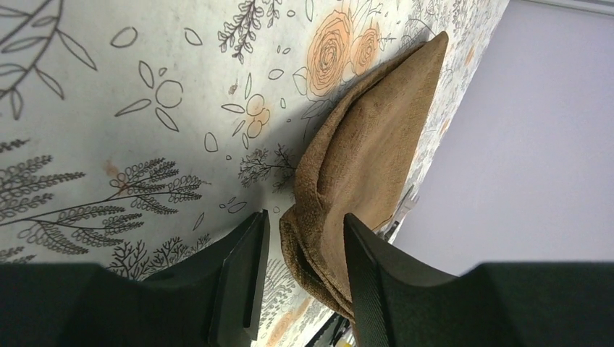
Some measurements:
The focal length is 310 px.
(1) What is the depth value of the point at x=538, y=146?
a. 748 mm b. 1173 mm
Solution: a. 748 mm
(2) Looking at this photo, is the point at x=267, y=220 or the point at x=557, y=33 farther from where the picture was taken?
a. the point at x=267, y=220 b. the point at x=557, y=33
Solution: b. the point at x=557, y=33
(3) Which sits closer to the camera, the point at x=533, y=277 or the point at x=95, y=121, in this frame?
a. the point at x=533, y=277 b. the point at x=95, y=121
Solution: a. the point at x=533, y=277
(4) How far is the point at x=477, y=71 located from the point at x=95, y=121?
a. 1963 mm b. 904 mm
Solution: b. 904 mm
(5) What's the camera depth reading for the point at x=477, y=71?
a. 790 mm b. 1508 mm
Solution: a. 790 mm
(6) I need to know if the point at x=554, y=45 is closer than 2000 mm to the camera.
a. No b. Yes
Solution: b. Yes
